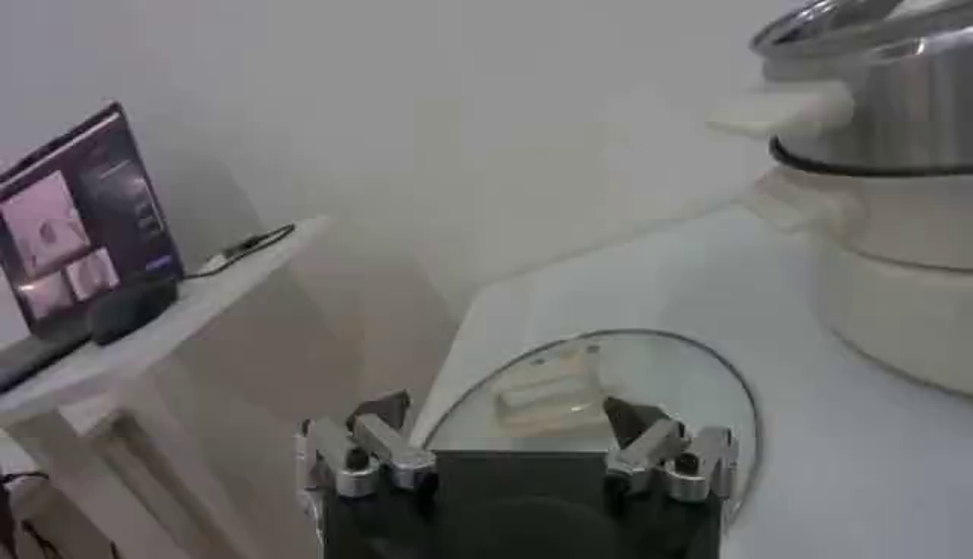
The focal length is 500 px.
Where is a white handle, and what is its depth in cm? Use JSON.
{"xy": [801, 107], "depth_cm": 25.3}
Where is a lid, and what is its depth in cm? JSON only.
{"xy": [528, 410], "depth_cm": 38.6}
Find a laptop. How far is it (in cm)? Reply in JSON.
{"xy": [85, 239], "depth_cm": 73.3}
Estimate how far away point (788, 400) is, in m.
0.348
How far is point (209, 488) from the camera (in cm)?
119.8
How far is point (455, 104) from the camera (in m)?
0.693
